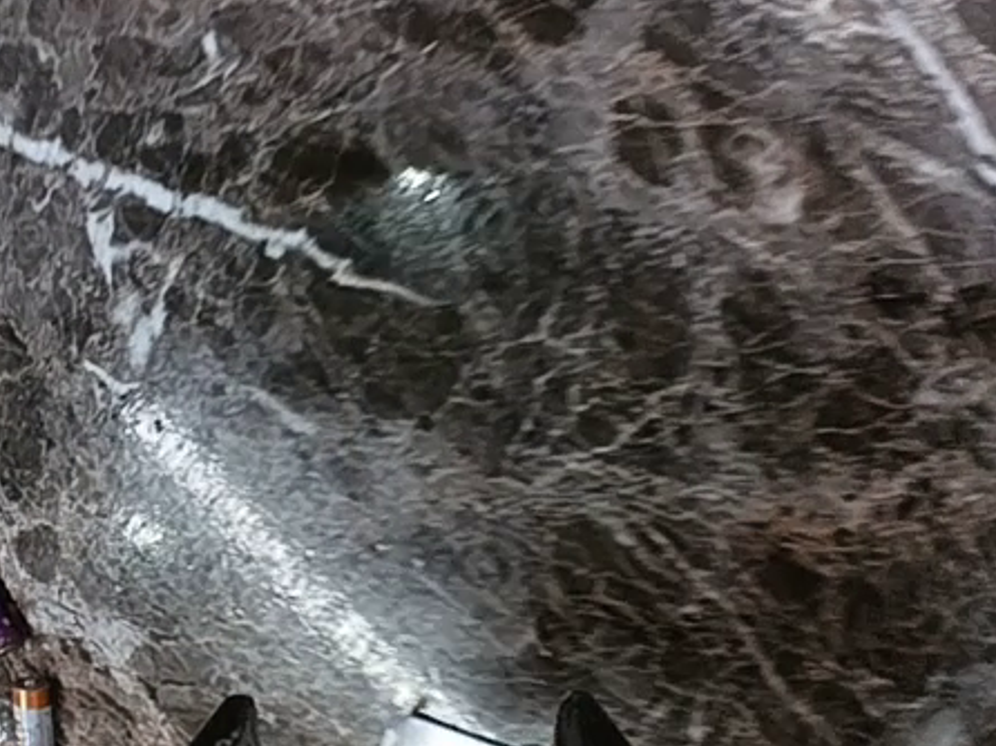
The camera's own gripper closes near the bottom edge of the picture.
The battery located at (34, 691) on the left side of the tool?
Yes.
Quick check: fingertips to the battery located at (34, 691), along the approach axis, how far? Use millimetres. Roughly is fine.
That'd be 50 mm.
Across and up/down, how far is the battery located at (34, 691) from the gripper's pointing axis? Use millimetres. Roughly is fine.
Move the gripper 95 mm left and 66 mm down.
